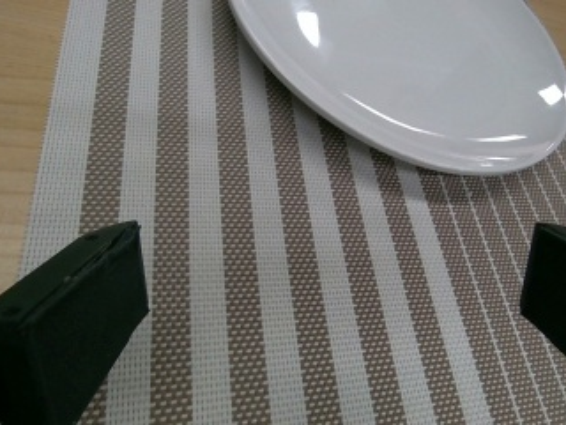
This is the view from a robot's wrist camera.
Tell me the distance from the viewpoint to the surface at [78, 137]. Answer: ~0.137 m
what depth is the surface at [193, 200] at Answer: ~0.137 m
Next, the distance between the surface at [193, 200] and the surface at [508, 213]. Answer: ~0.144 m
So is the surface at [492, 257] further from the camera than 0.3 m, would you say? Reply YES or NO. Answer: NO
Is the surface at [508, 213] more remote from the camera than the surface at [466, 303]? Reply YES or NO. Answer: YES
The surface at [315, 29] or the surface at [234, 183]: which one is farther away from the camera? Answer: the surface at [315, 29]
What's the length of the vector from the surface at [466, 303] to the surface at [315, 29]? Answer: ~0.150 m
